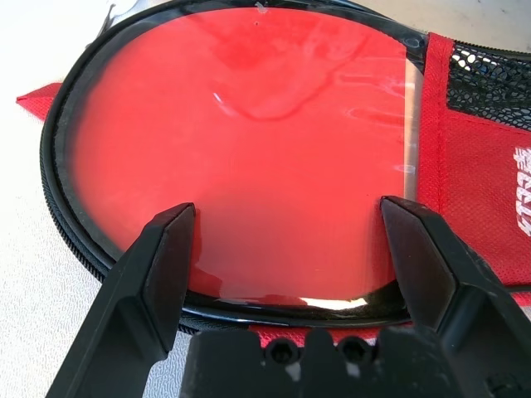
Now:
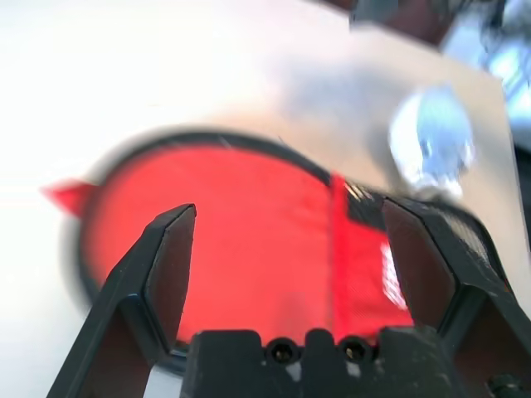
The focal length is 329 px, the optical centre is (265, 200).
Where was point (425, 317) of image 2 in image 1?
on the gripper
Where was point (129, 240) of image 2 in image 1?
[111, 130]
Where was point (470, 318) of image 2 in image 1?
on the gripper
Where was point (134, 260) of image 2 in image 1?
on the gripper
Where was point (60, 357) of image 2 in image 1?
[27, 289]
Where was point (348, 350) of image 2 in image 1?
on the gripper
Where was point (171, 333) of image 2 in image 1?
on the gripper
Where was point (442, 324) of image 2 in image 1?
on the gripper
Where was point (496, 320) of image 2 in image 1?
on the gripper
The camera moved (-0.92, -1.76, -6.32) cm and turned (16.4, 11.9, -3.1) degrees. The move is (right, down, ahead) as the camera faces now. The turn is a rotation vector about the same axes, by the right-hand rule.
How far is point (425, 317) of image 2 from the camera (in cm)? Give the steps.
Same point in image 1: it moves with the camera, so can't triangulate
Estimated depth ~ 8.1 cm
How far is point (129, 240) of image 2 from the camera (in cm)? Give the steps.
Same point in image 1: (111, 130)
Lens distortion: small
Without the rotation = (111, 130) rotated by (-16.4, -11.9, 3.1) degrees = (24, 212)
Shift in x = 24 - 129 = -105 px
Pixels from centre = 24 - 265 = -241 px
Depth = (focal length * move right - pixels from centre * move ahead) / shift = (329 * (-0.92) - (-241) * (-6.32)) / (-105) = (-302.68 - 1523.12) / (-105) = -1825.8 / (-105) = 17.4 cm
